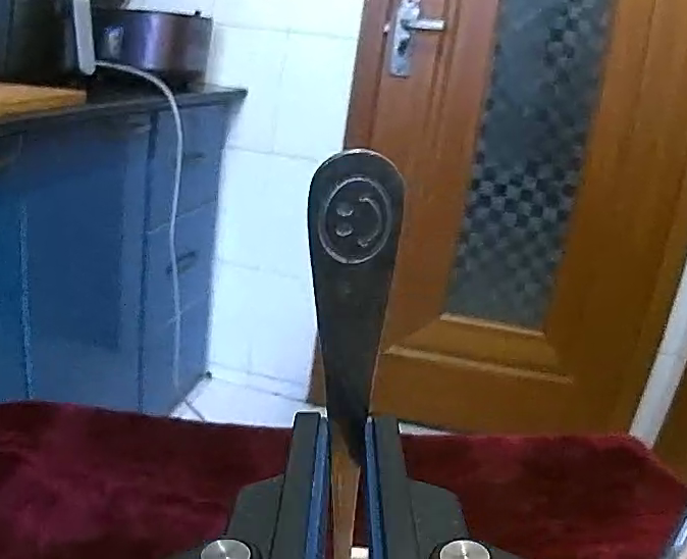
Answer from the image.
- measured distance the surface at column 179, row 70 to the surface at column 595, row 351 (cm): 118
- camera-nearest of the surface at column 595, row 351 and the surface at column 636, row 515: surface at column 636, row 515
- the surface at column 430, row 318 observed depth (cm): 152
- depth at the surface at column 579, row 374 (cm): 150
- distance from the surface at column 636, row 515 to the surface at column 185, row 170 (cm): 111
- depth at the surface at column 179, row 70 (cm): 127
